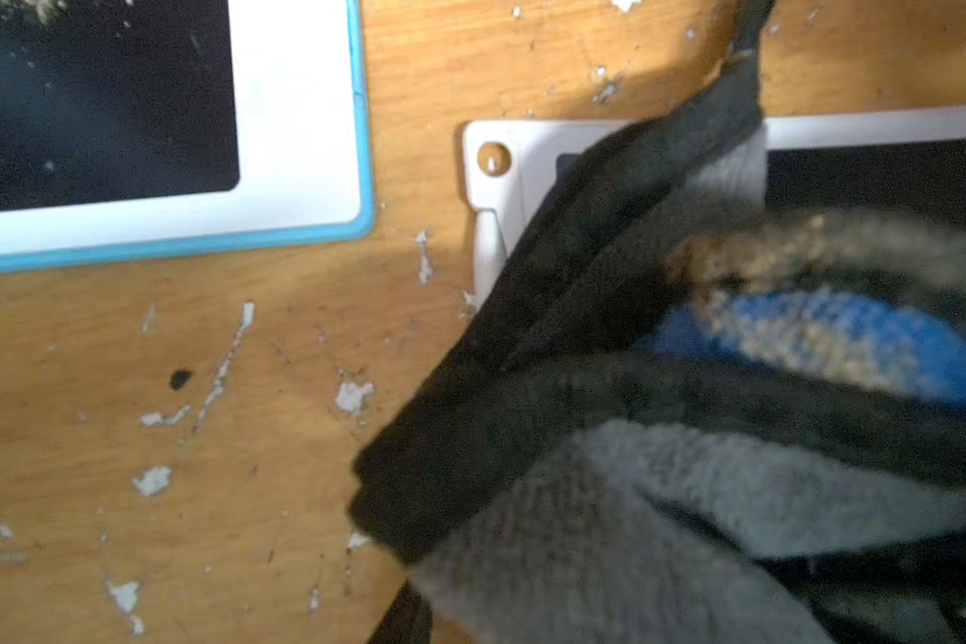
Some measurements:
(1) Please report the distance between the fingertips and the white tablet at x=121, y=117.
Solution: About 13.2 cm.
